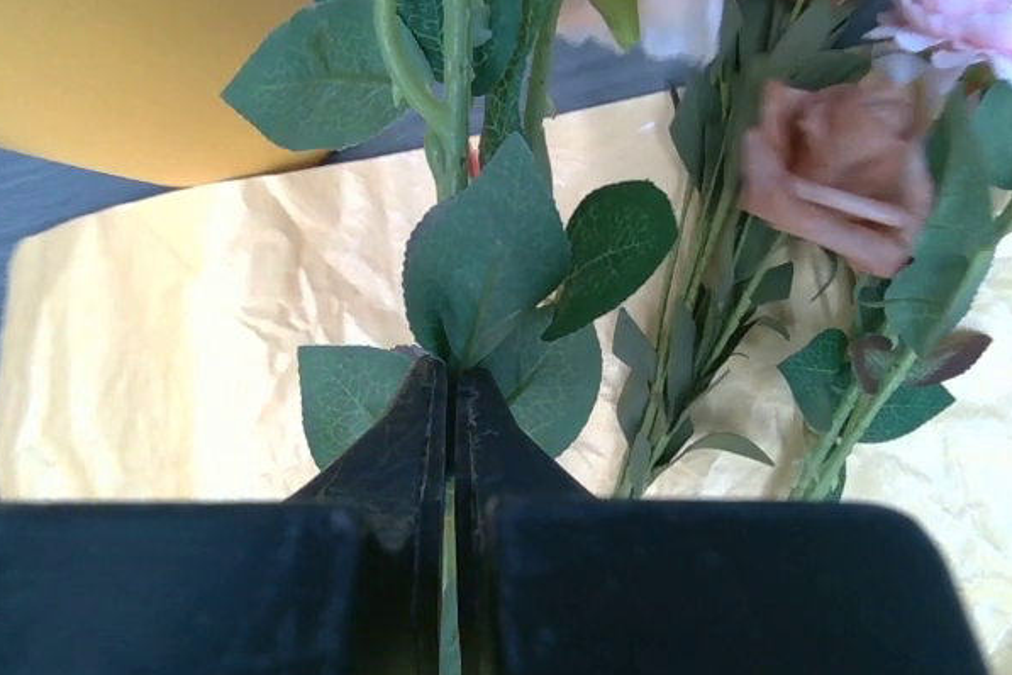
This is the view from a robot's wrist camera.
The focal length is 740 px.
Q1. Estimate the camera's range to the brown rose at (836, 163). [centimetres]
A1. Close to 19.1 centimetres.

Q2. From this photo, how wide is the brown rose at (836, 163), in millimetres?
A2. Just about 49 millimetres.

